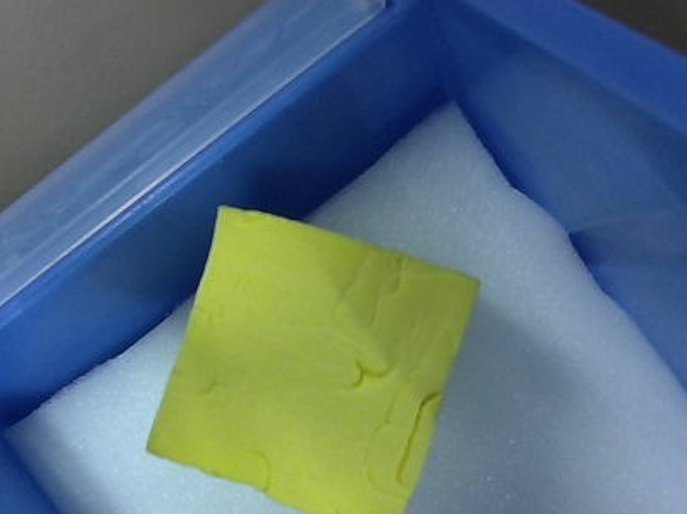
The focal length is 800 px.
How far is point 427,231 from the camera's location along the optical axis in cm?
23.3

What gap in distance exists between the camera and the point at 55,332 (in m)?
0.22

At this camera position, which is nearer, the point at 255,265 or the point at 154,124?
the point at 255,265

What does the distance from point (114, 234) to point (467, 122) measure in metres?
0.10

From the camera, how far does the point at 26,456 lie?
0.24m

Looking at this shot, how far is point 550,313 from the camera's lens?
23.1 centimetres

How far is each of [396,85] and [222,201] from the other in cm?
5.7

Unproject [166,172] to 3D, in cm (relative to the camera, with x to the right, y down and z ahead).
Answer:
(-4.5, -2.2, 20.2)

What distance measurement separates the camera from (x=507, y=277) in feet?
0.76

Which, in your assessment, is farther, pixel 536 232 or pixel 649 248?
pixel 536 232

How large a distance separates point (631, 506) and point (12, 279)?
18.2cm

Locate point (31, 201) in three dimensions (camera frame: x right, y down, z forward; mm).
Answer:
(-88, -16, 220)

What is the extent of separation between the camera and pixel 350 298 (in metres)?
0.17

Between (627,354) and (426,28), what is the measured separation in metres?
0.11

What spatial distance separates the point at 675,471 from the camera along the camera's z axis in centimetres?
22.9

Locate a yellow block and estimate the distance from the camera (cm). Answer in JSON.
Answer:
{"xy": [317, 368], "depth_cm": 17.4}

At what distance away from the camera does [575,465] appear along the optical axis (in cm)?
23.0

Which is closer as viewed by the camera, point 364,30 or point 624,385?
point 364,30
